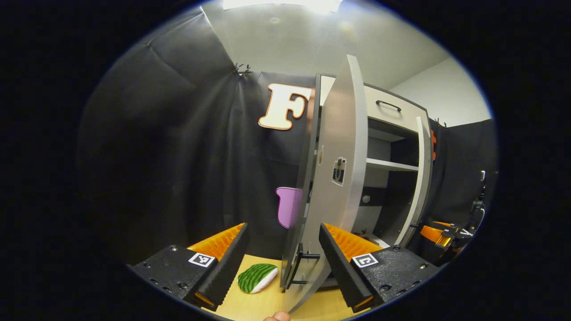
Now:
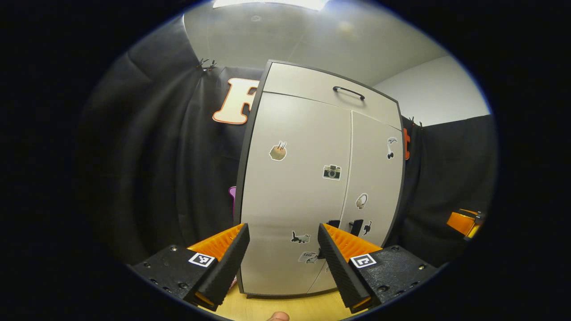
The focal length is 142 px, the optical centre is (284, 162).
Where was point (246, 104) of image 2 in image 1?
[290, 110]
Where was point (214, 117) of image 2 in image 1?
[260, 123]
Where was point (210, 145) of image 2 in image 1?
[258, 149]
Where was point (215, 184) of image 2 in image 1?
[261, 185]
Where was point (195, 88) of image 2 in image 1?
[235, 93]
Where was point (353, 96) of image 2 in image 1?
[392, 109]
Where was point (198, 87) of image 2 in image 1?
[237, 92]
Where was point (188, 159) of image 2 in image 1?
[235, 162]
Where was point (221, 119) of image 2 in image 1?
[267, 125]
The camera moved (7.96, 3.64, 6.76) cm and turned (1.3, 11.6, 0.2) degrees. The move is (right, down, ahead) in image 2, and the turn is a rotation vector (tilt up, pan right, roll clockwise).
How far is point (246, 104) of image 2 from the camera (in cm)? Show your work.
In image 1: (290, 110)
Lens distortion: too large to triangulate
Depth by eye ≈ 68.2 cm
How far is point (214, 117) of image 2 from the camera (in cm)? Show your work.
In image 1: (260, 123)
Lens distortion: too large to triangulate
Depth by eye ≈ 64.6 cm
